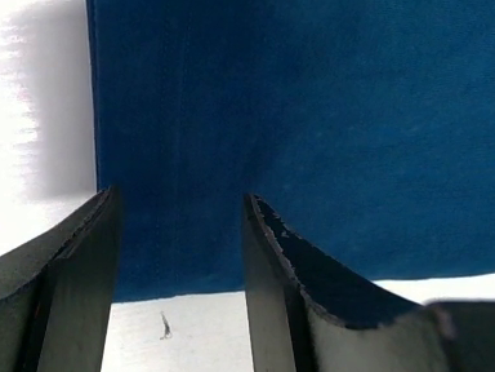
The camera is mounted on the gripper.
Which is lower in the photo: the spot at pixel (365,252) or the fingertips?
the spot at pixel (365,252)
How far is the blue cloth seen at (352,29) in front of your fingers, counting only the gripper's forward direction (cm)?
4.3
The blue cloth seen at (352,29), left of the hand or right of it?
right
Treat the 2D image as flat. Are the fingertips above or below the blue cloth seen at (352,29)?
below
